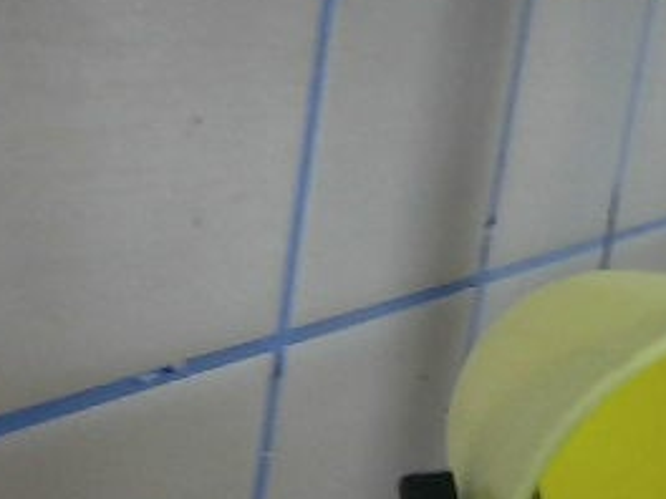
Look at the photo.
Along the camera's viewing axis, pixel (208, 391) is five hundred seventy-seven millimetres out.
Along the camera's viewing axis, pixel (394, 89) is six hundred twenty-two millimetres out.
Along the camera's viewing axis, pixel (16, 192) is four hundred fifty-seven millimetres out.
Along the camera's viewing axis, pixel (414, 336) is seven hundred seven millimetres out.
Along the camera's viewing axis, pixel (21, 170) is four hundred fifty-five millimetres out.
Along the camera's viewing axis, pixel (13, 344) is four hundred seventy-nine millimetres out.
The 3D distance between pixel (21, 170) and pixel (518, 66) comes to three hundred fifty-seven millimetres.
